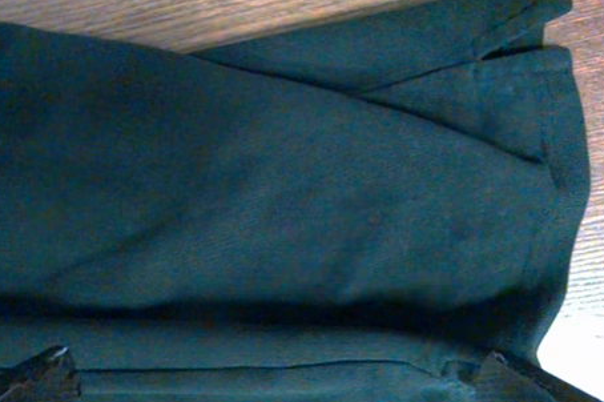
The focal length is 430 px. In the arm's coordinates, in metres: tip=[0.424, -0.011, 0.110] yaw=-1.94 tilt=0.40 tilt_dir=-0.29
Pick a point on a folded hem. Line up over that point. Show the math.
Folded hem: at (256, 349)
Spot straight below the gripper: (287, 276)
Error right in the picture ≈ -0.014 m
Error up in the picture ≈ -0.033 m
Picture right, in the arm's axes = (cos(yaw), sin(yaw)) = (cos(-1.94), sin(-1.94)) = (-0.361, -0.933)
Picture up, in the arm's axes = (-sin(yaw), cos(yaw)) = (0.933, -0.361)
Move = error right · picture right + error up · picture up = -0.014 · (-0.361, -0.933) + (-0.033) · (0.933, -0.361) = (-0.026, 0.025) m
Goal = tip + move = (0.424, -0.011) + (-0.026, 0.025) = (0.398, 0.014) m
Distance to move = √((-0.026)² + 0.025²) = 0.036 m
Already lined up (within 0.02 m)? 0.036 ≥ 0.02, so no
